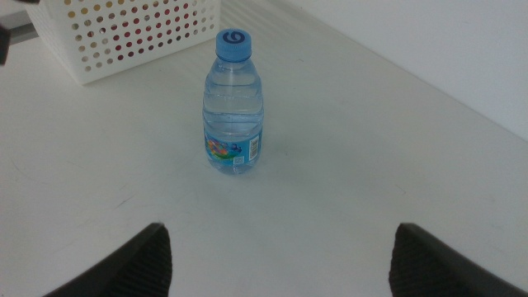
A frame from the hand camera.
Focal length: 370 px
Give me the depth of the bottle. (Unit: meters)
approx. 0.352m
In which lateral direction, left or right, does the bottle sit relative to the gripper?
left
